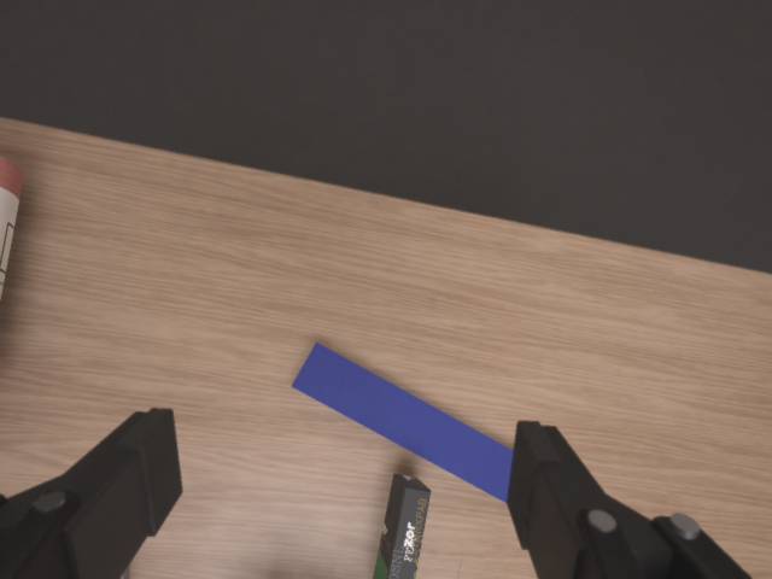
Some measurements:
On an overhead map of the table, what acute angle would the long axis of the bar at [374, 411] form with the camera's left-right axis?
28 degrees
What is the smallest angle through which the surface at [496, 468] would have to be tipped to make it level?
0 degrees
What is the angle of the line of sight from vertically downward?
15 degrees
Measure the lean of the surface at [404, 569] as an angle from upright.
90 degrees
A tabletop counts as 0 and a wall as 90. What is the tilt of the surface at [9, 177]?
86 degrees
